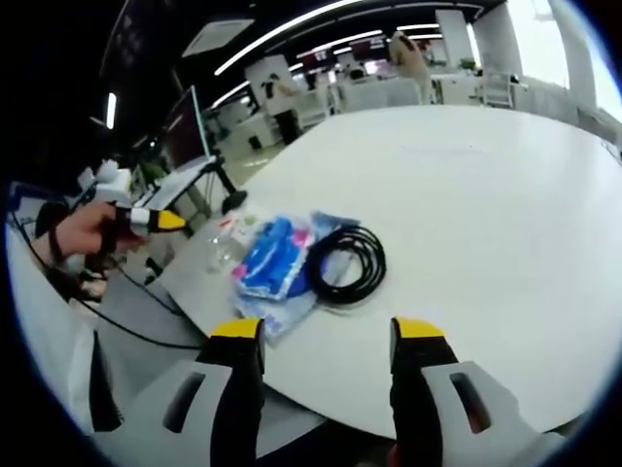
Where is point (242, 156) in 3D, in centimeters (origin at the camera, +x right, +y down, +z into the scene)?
(-177.9, -163.1, 425.2)

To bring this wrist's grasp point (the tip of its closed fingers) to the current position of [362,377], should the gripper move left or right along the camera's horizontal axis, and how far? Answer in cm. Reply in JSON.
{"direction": "right", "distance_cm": 3.0}

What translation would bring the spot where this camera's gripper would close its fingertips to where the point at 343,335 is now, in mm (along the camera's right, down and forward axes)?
(14, 64, 81)

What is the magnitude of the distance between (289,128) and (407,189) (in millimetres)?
3411

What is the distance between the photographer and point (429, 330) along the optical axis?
8.1cm

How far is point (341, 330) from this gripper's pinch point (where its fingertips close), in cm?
10.6

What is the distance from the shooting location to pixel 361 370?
0.171 metres

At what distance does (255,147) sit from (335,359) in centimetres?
464.3

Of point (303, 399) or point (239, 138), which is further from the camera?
point (239, 138)

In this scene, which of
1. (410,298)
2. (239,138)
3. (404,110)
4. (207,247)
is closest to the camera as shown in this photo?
(410,298)

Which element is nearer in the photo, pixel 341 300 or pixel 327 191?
pixel 341 300

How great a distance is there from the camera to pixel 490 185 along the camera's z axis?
29.0cm

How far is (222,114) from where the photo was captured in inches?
150.63

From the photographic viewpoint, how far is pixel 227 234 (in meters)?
0.365

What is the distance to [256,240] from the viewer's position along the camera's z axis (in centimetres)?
35.4

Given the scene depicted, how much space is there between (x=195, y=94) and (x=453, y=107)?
3.451 ft

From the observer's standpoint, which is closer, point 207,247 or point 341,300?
point 341,300

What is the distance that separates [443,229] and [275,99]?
3.584 metres

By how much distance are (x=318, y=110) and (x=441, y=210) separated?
3.047 metres

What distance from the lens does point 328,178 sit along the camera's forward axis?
49.6 centimetres

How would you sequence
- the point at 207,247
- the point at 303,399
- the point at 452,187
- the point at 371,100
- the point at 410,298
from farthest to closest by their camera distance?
the point at 371,100
the point at 207,247
the point at 452,187
the point at 410,298
the point at 303,399

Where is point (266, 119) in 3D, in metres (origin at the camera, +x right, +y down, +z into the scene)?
(-1.094, -2.199, 3.662)

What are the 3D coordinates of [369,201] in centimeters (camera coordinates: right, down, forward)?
(9.0, -4.8, 37.2)

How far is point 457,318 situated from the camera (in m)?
0.171

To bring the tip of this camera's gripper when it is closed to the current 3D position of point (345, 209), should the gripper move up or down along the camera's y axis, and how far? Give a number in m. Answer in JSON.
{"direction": "up", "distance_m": 0.089}

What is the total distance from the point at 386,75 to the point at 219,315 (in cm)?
356.4

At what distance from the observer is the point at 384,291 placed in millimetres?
233
